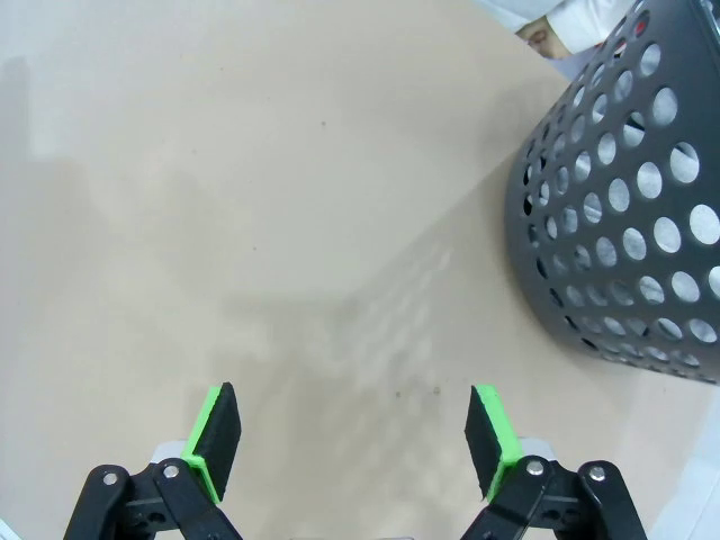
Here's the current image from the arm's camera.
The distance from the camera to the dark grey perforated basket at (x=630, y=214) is 142 millimetres.
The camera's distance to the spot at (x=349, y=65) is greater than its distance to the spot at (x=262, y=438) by 42 millimetres.
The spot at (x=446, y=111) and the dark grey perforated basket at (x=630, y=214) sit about 179 millimetres from each other.
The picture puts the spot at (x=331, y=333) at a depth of 247 millimetres.
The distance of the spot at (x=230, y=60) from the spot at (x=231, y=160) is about 84 millimetres.
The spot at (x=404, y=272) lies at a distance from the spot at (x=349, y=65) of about 159 millimetres.
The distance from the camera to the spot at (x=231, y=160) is 249 millimetres.
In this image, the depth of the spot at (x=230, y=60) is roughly 257 millimetres.
